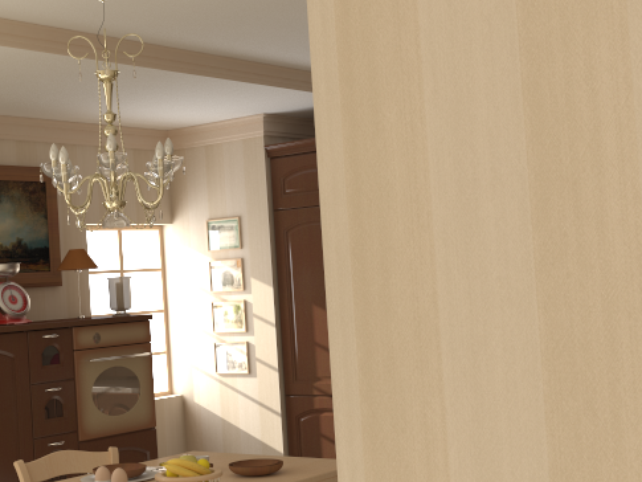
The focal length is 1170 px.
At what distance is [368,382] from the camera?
184 centimetres

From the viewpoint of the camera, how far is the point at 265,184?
7086 millimetres

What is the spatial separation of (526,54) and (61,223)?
5369mm

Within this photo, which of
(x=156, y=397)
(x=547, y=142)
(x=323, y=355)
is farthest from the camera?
(x=156, y=397)

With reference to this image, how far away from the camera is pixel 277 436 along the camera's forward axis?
7.05 meters

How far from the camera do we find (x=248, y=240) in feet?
23.5

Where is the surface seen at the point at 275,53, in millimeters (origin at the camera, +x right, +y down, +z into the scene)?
(-223, -918, 5759)

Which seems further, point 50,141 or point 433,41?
point 50,141

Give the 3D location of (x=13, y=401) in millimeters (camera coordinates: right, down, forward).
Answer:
(-1533, 805, 5757)

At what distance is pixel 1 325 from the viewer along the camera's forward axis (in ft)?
19.8

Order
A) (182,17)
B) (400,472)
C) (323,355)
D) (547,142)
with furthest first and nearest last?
(323,355), (182,17), (400,472), (547,142)

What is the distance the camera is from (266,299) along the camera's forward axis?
7088 millimetres

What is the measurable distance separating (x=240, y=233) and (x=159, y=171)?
10.6ft

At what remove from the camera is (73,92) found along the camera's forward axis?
5814 millimetres

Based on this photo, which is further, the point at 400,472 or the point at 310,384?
the point at 310,384

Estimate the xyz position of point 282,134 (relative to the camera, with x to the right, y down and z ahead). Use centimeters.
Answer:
(-24, -66, 723)

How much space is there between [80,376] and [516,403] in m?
4.72

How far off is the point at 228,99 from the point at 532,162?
487cm

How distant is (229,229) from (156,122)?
80 centimetres

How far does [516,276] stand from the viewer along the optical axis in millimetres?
1691

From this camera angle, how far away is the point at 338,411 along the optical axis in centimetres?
187

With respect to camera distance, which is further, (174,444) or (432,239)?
(174,444)

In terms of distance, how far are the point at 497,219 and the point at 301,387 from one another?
537 cm
